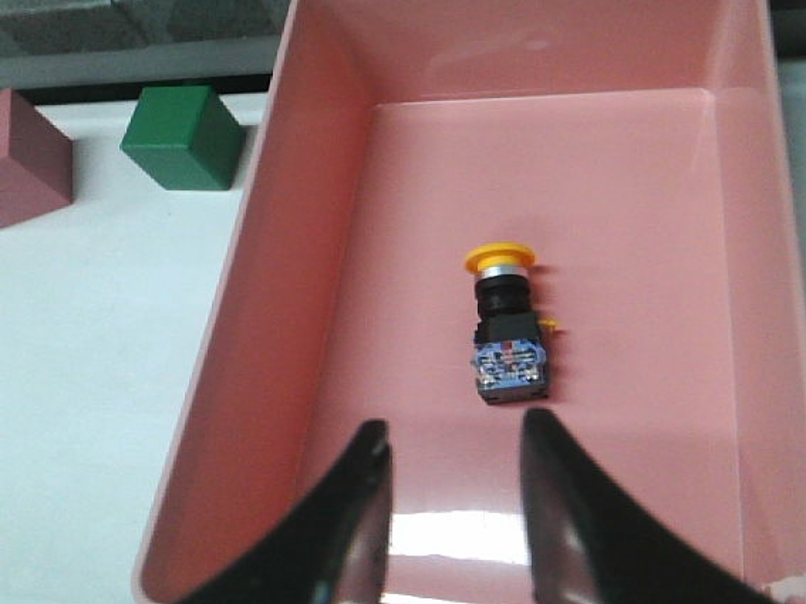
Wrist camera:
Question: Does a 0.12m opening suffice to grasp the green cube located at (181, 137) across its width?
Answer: Yes.

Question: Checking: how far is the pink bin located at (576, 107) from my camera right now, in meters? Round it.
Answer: Around 0.43m.

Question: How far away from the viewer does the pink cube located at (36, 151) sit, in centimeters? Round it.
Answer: Around 47cm.

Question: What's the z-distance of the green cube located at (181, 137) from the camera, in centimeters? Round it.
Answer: Around 43cm.

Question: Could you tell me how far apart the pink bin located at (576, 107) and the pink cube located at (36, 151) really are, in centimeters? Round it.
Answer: Around 35cm.

